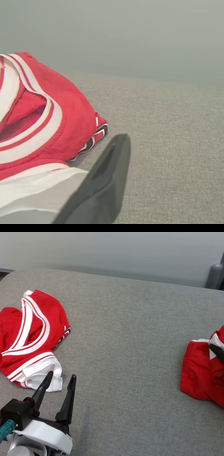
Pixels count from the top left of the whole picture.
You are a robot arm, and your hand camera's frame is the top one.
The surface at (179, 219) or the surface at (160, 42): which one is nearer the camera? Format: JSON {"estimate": "surface at (179, 219)"}
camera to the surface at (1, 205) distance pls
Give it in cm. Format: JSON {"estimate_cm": 15.5}
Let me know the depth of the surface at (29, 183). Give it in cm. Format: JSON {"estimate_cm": 17.1}
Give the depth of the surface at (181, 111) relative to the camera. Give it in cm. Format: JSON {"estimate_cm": 35.4}
